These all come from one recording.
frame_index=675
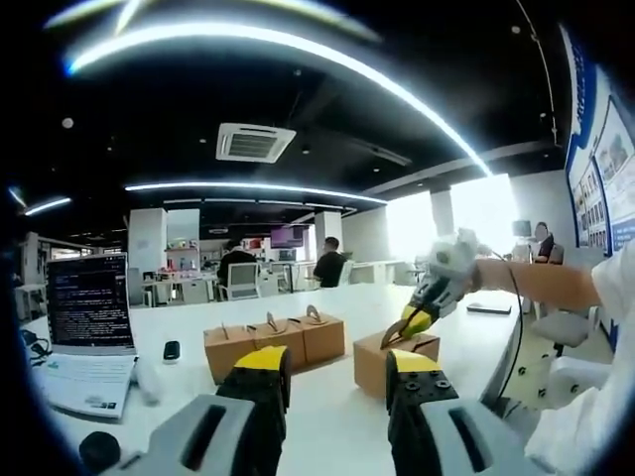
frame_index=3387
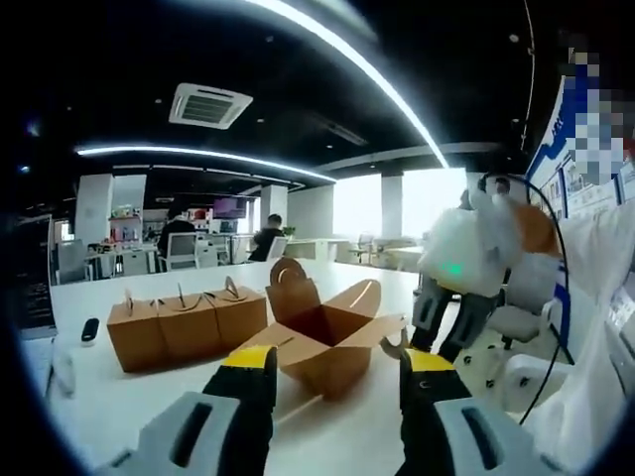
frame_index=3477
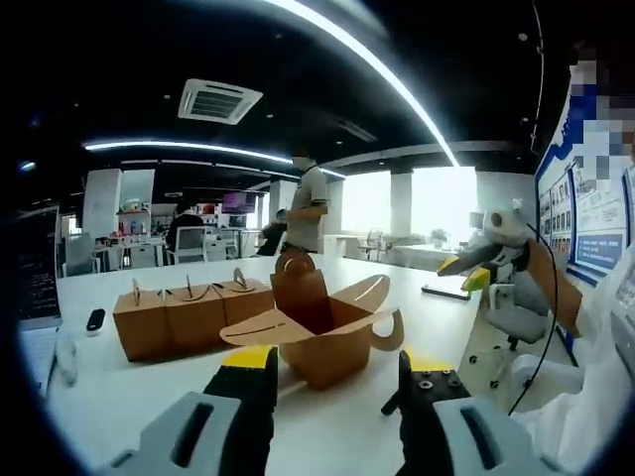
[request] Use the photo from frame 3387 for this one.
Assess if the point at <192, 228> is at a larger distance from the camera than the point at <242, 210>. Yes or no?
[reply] no
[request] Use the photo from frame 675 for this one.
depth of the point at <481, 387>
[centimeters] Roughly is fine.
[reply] approximately 22 centimeters
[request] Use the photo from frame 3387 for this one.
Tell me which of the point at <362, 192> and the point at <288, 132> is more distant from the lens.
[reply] the point at <362, 192>
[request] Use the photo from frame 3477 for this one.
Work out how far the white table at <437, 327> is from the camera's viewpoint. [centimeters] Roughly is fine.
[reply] approximately 39 centimeters
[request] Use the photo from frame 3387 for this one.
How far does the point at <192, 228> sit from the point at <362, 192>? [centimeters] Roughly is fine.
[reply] approximately 396 centimeters
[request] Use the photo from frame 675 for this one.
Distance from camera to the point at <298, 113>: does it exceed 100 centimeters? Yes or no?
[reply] yes
